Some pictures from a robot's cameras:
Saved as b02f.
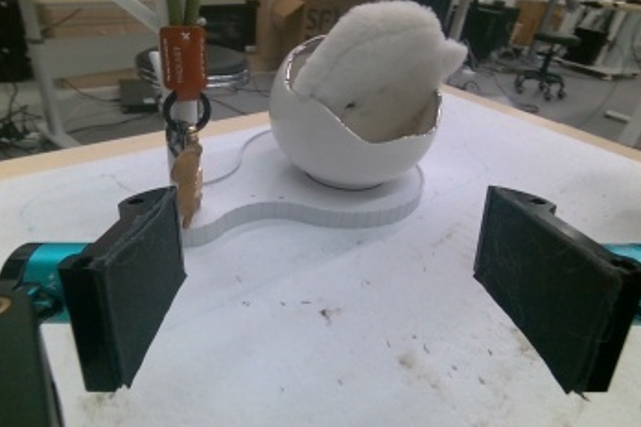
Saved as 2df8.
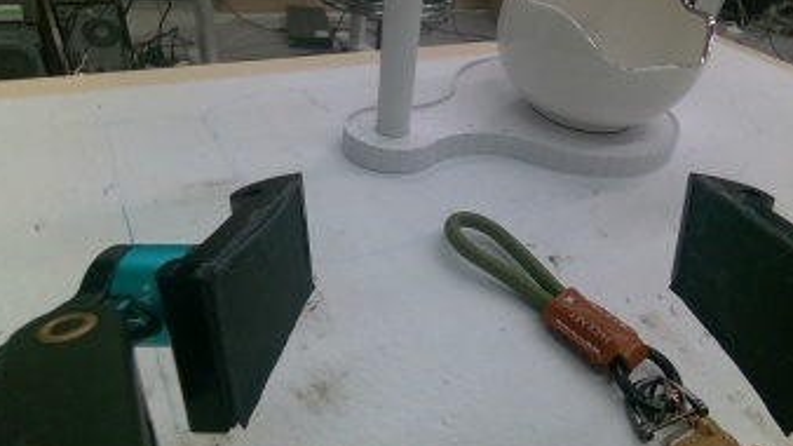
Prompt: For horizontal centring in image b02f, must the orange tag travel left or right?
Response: Right

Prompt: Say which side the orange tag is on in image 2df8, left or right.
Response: Right

